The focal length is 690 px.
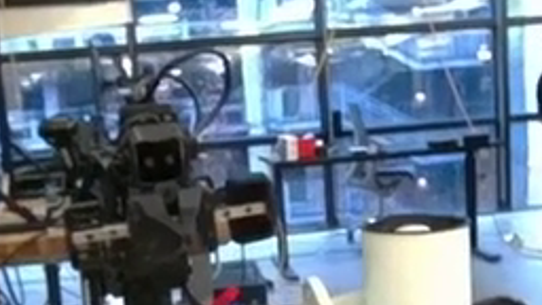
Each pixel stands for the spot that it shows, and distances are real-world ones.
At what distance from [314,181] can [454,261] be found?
3.93m

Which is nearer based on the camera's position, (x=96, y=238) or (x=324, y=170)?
(x=96, y=238)

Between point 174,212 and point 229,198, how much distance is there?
0.06 metres

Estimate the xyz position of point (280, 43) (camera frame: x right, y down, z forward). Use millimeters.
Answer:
(53, -712, 4678)

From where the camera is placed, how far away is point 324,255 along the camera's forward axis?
4.47m

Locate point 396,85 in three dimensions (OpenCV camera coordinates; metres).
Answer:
(0.846, -0.441, 4.817)

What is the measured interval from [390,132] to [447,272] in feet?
13.82

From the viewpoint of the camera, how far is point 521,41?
4.95 meters

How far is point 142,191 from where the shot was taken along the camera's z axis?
22.84 inches

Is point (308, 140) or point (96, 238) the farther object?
point (308, 140)

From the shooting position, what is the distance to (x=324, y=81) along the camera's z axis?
474.0 cm

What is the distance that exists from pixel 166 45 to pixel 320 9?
1.05 m

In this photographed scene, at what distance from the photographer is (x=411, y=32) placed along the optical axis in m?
4.82

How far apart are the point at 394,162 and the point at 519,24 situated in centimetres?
130.7

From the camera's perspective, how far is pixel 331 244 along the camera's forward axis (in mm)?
4631

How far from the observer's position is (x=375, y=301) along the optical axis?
68.0cm

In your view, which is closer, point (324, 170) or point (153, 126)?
point (153, 126)

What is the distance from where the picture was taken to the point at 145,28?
14.817 ft

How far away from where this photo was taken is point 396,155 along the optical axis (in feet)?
15.26

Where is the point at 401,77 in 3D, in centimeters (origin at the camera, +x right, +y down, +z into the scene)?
(87.5, -49.8, 482.2)

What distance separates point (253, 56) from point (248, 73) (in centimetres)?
11.4
